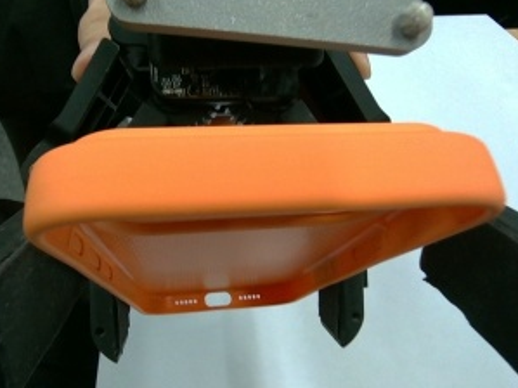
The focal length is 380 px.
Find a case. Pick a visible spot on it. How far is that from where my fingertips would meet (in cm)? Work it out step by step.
Where the fingertips would meet: at (252, 208), depth: about 11.2 cm
Case: at (264, 181), depth: about 5.1 cm
Forward = object depth - fingertip depth = 5.1 - 11.2 = -6.1 cm
Right of the fingertips: about -0.3 cm
Down from the fingertips: about -0.8 cm
Straight-line distance = sqrt(forward^2 + right^2 + down^2) = sqrt((-6.1)^2 + (-0.3)^2 + (-0.8)^2) = 6.2 cm
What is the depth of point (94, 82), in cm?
11.9
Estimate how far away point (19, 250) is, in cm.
6.4
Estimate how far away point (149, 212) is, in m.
0.049
